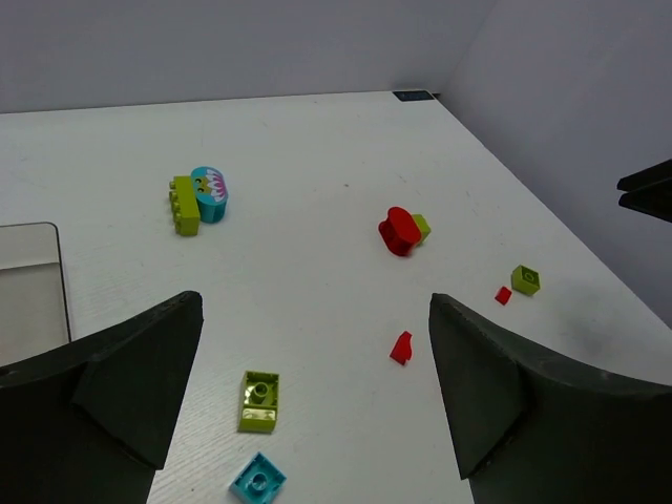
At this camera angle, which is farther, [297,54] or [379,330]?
[297,54]

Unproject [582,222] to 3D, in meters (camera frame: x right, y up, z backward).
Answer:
(0.491, 0.066, -0.789)

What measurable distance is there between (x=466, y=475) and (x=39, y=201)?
0.488m

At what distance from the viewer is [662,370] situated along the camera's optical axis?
23.74 inches

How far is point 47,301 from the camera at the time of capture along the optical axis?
37.5 centimetres

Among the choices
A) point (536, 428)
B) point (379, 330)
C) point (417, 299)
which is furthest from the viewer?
point (417, 299)

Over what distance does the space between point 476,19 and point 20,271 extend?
88.2cm

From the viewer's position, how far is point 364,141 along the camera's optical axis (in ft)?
2.317

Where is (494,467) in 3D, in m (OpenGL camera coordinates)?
(0.037, -0.047, -0.090)

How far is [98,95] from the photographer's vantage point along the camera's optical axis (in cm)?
53.4

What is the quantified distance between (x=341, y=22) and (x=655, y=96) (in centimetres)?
51.8

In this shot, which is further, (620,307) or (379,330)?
(620,307)

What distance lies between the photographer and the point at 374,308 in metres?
0.497

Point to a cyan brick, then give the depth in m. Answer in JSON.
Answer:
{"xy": [257, 479], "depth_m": 0.334}

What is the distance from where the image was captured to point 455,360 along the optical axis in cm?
11.8

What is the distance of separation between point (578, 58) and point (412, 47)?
11.59 inches

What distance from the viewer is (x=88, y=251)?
0.419 metres

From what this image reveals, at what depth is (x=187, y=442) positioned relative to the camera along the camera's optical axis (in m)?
0.345

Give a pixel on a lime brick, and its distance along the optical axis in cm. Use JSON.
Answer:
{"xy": [259, 400], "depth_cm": 36.8}
